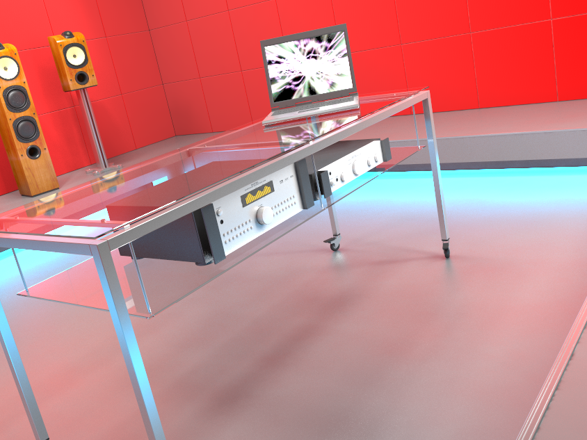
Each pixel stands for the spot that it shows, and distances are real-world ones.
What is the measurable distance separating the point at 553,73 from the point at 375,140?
221cm

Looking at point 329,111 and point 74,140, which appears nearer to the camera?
point 329,111

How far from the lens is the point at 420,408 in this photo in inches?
63.3

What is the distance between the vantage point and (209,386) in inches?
75.5

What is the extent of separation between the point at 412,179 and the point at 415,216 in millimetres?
704

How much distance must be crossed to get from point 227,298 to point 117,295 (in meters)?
1.34

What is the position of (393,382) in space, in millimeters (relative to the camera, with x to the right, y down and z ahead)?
(280, 456, 1742)

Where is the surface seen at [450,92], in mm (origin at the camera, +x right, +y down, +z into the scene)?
(1075, -873, 4212)

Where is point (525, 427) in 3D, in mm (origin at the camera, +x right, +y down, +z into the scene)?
(405, 363, 1086)

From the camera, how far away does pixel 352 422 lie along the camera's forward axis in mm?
1609

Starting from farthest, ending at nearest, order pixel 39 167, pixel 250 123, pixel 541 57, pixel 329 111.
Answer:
pixel 39 167
pixel 541 57
pixel 250 123
pixel 329 111

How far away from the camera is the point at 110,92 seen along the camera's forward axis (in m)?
5.34

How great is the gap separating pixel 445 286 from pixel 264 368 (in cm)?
75

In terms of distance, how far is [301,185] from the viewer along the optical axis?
175 cm

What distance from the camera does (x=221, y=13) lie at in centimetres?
511

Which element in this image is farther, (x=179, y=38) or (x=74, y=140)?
(x=179, y=38)

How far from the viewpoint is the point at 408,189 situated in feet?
11.6

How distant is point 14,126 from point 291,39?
258 centimetres

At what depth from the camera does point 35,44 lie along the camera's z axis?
4.77 metres

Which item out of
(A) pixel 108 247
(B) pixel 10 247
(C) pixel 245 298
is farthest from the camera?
(C) pixel 245 298

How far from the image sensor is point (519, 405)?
1.54 metres

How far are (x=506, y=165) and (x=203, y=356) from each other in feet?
7.35

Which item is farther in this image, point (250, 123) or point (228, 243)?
point (250, 123)
